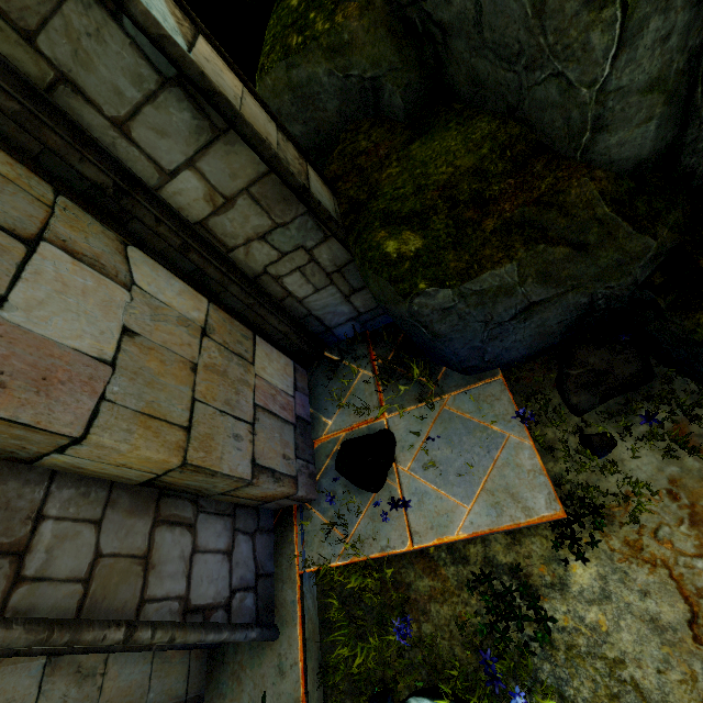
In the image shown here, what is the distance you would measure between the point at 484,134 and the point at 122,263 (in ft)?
9.22

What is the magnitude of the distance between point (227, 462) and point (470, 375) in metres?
2.23

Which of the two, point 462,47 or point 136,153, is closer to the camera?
point 136,153

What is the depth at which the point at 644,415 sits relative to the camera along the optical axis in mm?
2580

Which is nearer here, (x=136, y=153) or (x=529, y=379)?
(x=136, y=153)

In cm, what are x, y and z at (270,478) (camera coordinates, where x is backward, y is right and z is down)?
(-295, -68, 106)

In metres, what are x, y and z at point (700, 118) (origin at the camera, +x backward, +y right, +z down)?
(-2.05, 2.04, -1.36)

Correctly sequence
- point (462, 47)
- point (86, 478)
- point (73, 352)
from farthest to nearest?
point (462, 47) > point (86, 478) > point (73, 352)

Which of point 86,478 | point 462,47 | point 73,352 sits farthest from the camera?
point 462,47

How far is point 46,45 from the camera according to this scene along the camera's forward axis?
1.84 meters

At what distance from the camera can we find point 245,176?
252 cm

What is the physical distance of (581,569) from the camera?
2.40 metres

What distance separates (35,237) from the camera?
6.51ft

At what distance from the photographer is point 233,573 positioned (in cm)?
285

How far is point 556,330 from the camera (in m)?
2.88

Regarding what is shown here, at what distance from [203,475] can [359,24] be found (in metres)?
3.95

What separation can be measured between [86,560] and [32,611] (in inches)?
11.5

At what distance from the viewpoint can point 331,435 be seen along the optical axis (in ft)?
12.2

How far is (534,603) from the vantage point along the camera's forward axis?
2.40 m

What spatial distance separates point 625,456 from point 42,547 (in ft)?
12.2

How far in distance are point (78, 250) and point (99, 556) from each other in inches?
73.1

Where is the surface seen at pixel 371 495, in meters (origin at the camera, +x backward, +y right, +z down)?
(-3.20, 0.19, 1.32)

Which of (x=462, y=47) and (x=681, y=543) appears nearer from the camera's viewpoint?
(x=681, y=543)
